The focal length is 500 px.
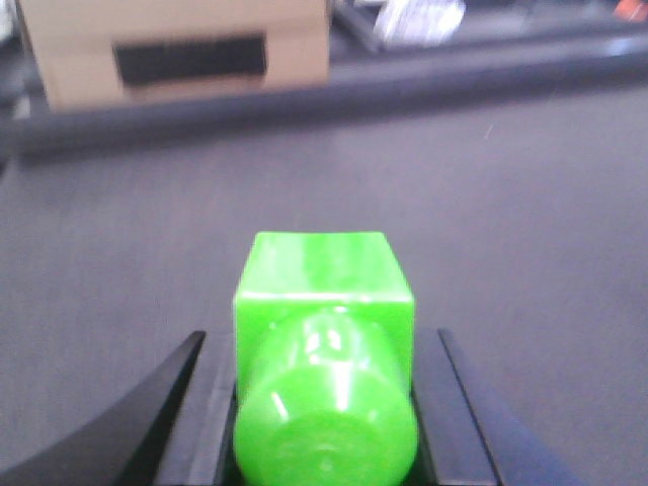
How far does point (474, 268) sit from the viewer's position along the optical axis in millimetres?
573

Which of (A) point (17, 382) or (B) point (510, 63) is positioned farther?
(B) point (510, 63)

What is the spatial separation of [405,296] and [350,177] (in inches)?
25.91

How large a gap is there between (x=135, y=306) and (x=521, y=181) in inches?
21.62

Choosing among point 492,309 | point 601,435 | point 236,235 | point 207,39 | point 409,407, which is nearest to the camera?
point 409,407

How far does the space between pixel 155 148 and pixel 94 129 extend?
9.4 cm

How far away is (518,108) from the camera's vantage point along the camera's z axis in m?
0.925

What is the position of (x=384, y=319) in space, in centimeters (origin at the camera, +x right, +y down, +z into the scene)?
(1.4, 1.8, 9.3)

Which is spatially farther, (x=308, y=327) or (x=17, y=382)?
(x=17, y=382)

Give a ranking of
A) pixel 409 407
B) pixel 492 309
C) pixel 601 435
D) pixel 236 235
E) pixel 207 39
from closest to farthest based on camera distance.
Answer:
pixel 409 407, pixel 601 435, pixel 492 309, pixel 236 235, pixel 207 39

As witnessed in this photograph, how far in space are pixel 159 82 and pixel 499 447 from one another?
0.815m

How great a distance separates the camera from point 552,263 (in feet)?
1.894

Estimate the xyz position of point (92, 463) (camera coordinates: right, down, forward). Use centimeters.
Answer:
(-3.1, 3.4, 7.1)

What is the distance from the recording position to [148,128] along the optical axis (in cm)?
81.6

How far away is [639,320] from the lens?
50.2 cm

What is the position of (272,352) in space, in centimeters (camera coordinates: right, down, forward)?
(-0.7, 2.4, 8.9)

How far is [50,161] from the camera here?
804 millimetres

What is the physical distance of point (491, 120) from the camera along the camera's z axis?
89.0 centimetres

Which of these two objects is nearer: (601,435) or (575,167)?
(601,435)

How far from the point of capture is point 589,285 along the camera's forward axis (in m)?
0.546

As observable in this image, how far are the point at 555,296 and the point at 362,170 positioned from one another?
12.99 inches

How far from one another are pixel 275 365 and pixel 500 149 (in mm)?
798

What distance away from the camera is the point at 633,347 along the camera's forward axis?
18.68 inches
